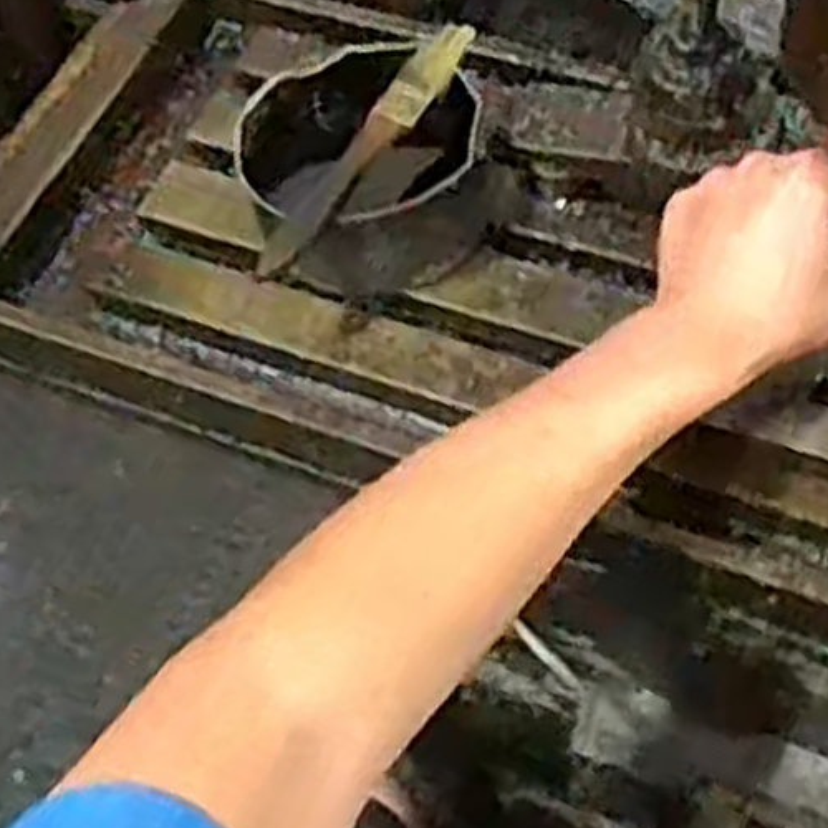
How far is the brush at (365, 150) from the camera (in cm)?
57.0
